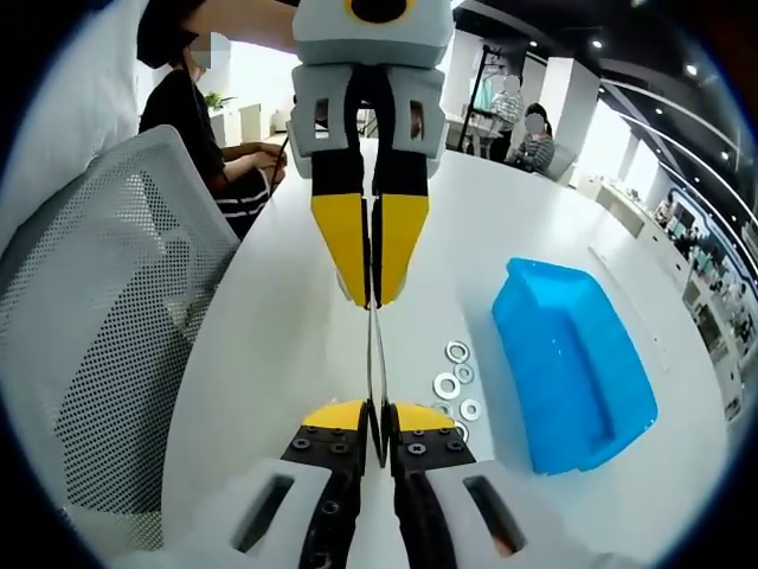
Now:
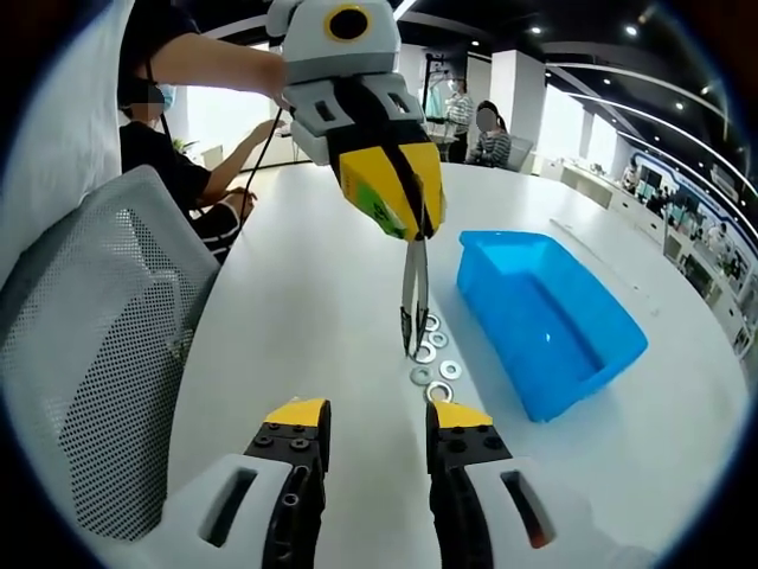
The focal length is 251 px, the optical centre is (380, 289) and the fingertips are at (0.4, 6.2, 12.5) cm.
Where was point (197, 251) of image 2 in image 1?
[214, 222]
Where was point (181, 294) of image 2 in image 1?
[195, 266]
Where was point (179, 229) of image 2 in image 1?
[197, 197]
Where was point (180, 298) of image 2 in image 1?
[193, 270]
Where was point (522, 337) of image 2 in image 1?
[546, 385]
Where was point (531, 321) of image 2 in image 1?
[557, 369]
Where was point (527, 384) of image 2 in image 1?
[540, 438]
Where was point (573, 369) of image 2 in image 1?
[586, 429]
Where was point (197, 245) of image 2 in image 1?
[214, 216]
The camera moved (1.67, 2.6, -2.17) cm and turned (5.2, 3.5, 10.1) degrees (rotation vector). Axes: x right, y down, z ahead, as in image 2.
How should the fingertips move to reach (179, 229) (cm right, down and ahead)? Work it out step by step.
Match in image 1: (197, 197)
Lens distortion: too large to triangulate
Estimated depth ≈ 20.0 cm
Right of the camera ≈ -21.7 cm
Down from the camera ≈ -6.5 cm
Offset = (right, down, depth) - fingertips = (-21.7, -6.5, 20.0) - (0.4, 6.2, 12.5) = (-22.1, -12.7, 7.5) cm
Would the fingertips close on that exact spot? no
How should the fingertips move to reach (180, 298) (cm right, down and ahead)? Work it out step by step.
Match in image 1: (193, 270)
Lens distortion: too large to triangulate
Estimated depth ≈ 19.5 cm
Right of the camera ≈ -20.3 cm
Down from the camera ≈ 0.8 cm
Offset = (right, down, depth) - fingertips = (-20.3, 0.8, 19.5) - (0.4, 6.2, 12.5) = (-20.7, -5.4, 7.0) cm
Would the fingertips close on that exact spot? no
